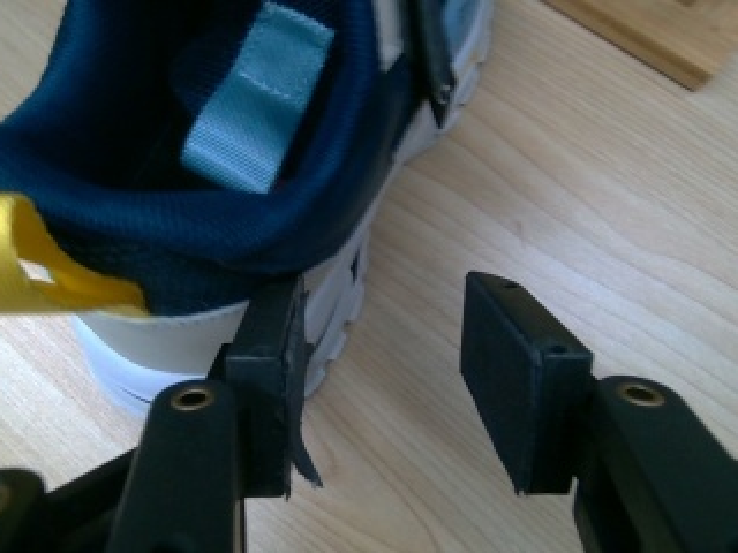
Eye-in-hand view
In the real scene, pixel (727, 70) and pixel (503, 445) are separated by eight inches, point to point.
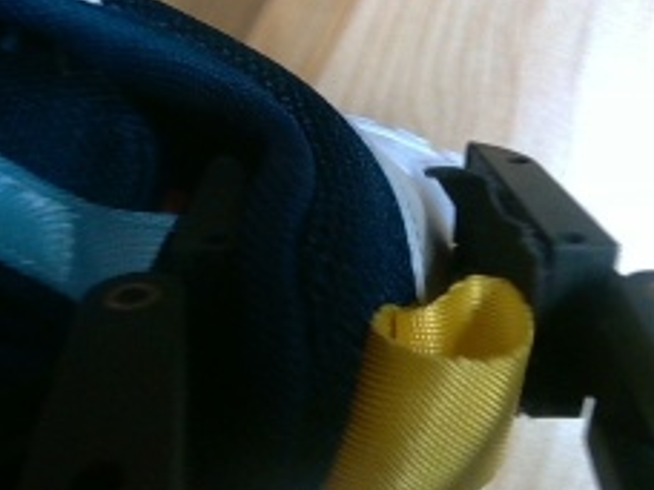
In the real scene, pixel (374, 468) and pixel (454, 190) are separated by two inches, point to point.
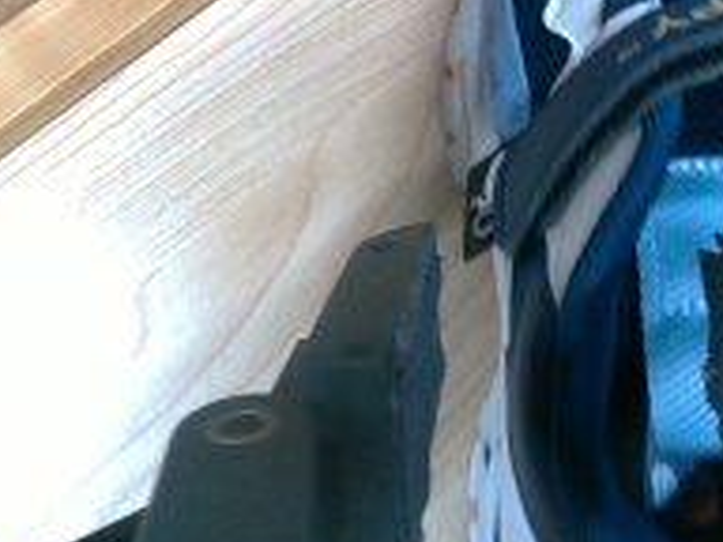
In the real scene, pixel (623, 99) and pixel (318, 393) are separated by two inches, point to point.
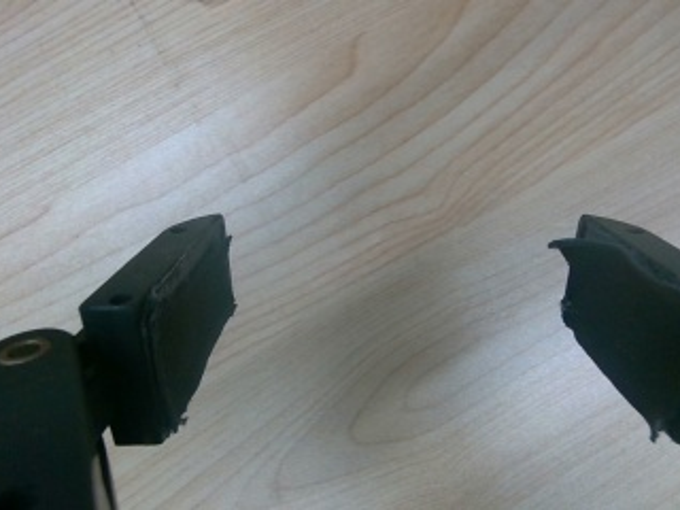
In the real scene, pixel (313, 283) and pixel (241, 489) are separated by three inches, point to point.
